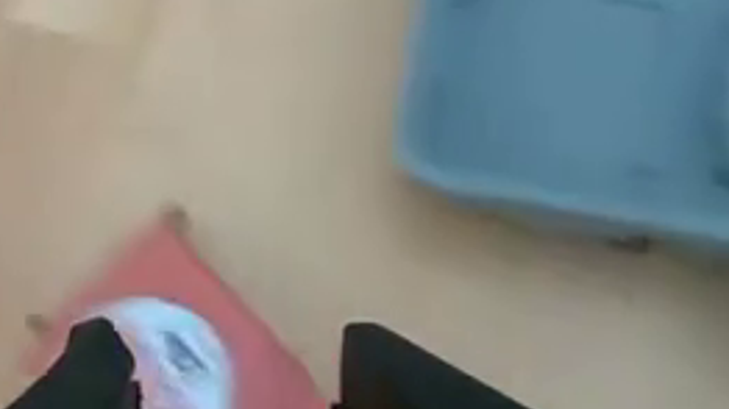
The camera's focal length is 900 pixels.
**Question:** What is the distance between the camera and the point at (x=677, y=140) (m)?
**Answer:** 0.218 meters

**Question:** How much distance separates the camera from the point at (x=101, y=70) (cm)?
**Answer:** 23.4 centimeters

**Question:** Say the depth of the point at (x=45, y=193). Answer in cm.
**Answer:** 22.3 centimeters

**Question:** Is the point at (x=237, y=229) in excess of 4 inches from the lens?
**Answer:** Yep

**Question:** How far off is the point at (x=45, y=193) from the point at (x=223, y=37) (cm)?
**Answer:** 6.2 centimeters

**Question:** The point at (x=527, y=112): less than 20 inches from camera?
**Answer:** Yep

